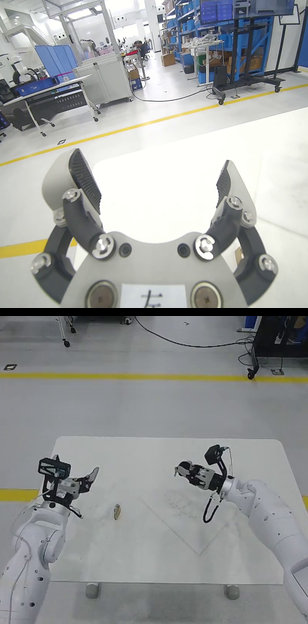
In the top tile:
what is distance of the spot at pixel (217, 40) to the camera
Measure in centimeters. Approximately 247.4 centimeters
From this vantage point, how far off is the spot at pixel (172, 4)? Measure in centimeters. Approximately 463.0 centimeters
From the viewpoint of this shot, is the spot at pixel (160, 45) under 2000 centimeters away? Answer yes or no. Yes
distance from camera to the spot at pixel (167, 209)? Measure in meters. Approximately 0.322 meters
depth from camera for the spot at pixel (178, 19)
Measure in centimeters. Approximately 422.8 centimeters
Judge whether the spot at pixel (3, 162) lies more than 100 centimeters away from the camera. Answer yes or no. Yes
